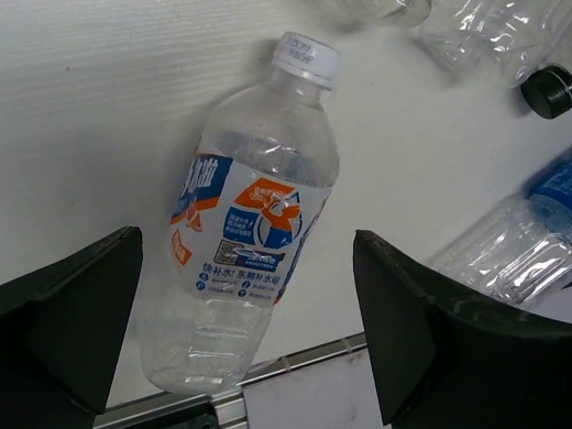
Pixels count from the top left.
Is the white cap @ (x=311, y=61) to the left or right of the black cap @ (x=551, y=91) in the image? left
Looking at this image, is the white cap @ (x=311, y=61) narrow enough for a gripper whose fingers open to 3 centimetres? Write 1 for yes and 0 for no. 1
